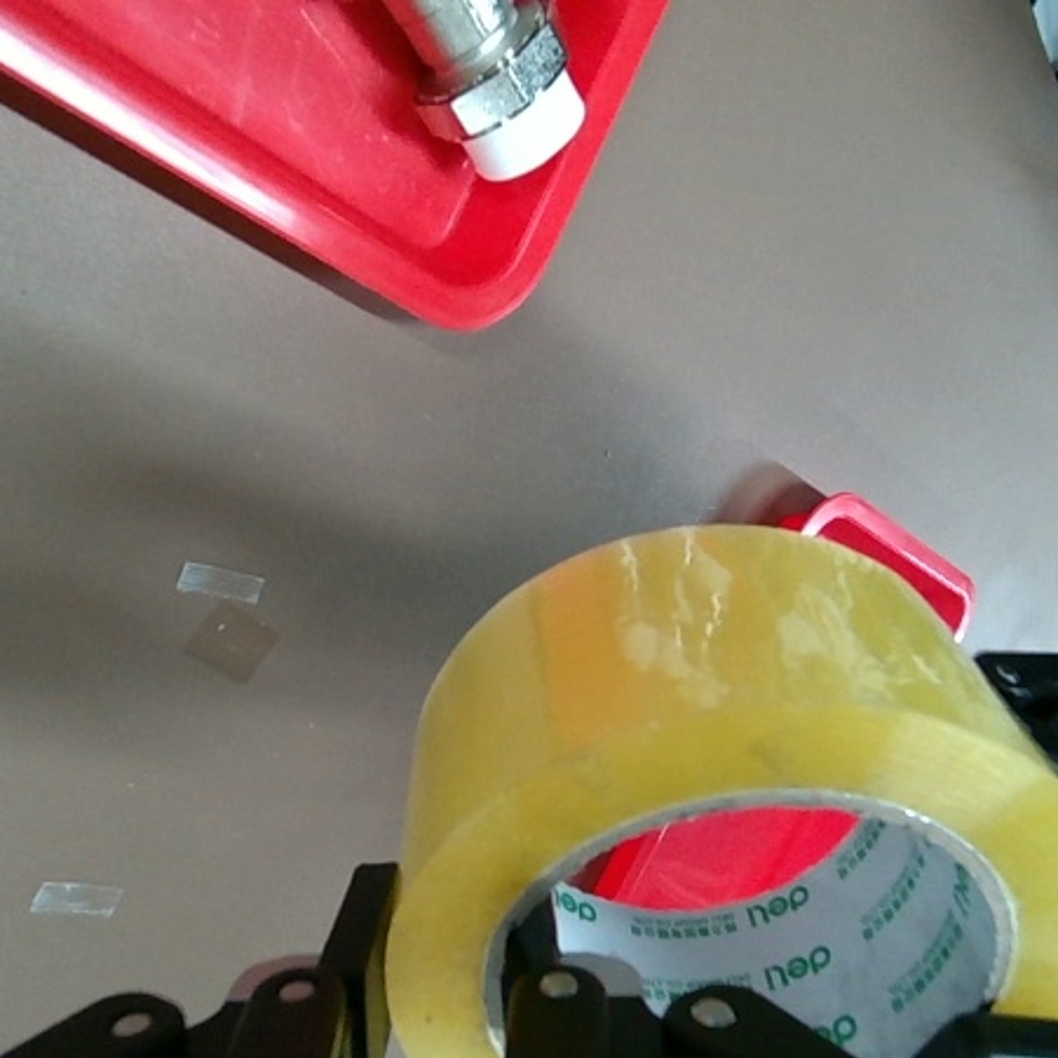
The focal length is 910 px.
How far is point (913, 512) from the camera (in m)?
0.62
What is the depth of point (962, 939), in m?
0.15
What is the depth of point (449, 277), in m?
0.31
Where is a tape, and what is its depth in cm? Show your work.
Location: (681, 674)
Endpoints: (405, 855), (1033, 745)
Size in pixels = sqrt((1033 - 405)**2 + (855 - 745)**2) = 638 px
Real size ~ 8.7 cm
Distance = focal length * real size / size in pixels = 910 * 8.7 / 638 = 12.4 cm
